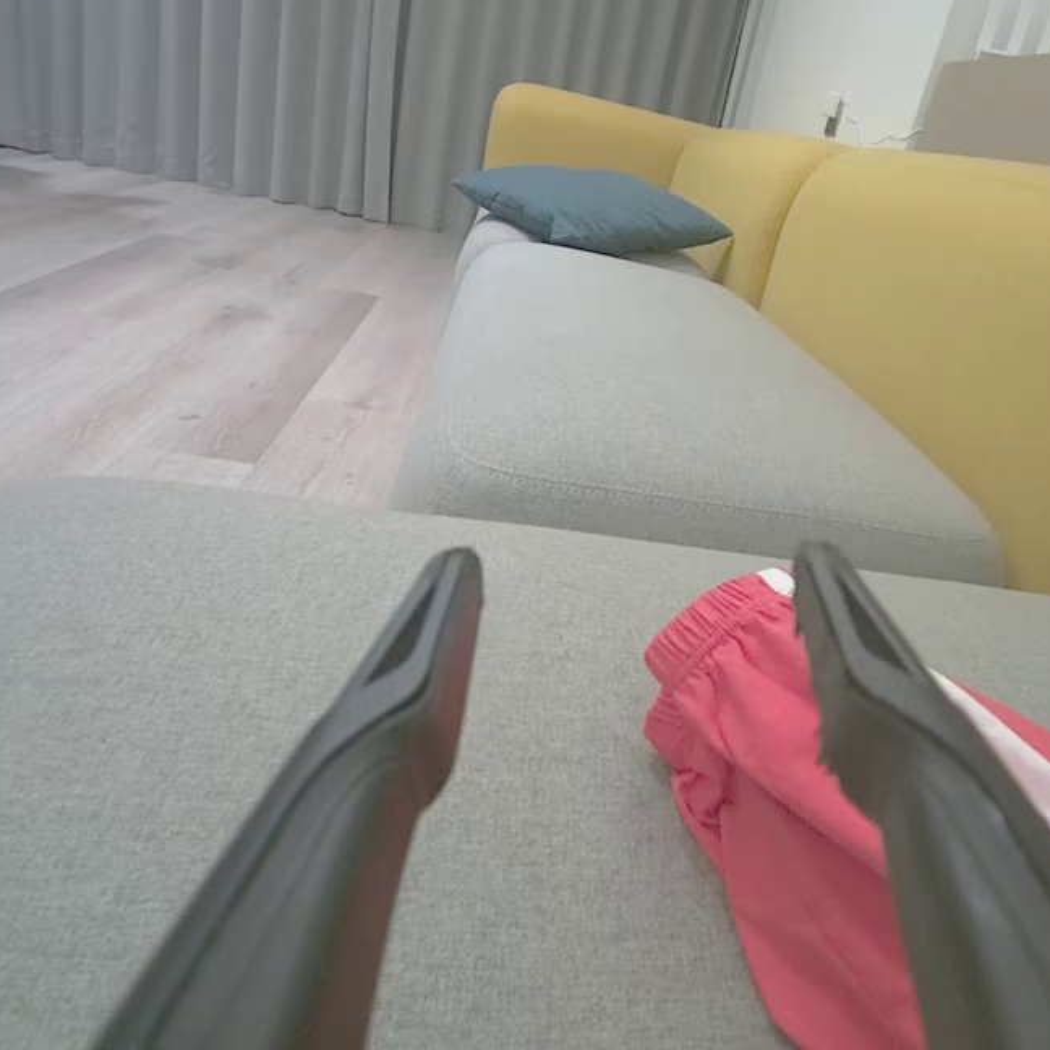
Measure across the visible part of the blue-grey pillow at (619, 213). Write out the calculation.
Real size ≈ 64.3 cm
Edges: (456, 182), (729, 235)
Size in the image = √((729 - 456)² + (235 - 182)²) = 278 px
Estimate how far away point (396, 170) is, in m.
3.469
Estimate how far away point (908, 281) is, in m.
1.085
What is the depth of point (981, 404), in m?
0.882
